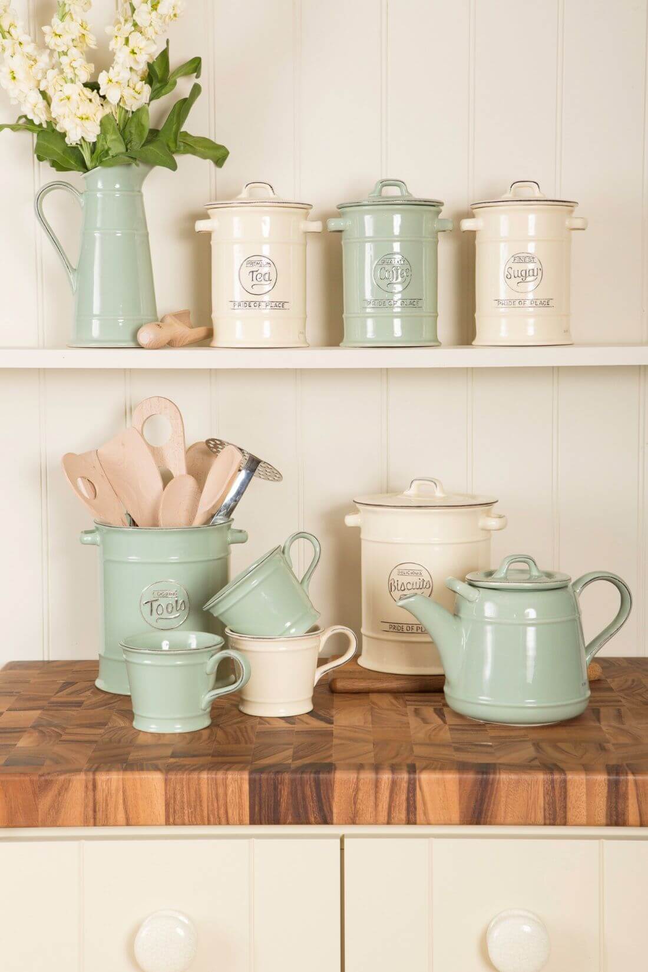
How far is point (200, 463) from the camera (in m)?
1.42
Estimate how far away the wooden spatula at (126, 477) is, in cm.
134.5
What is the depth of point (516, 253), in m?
1.33
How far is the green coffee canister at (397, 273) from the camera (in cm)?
132.7
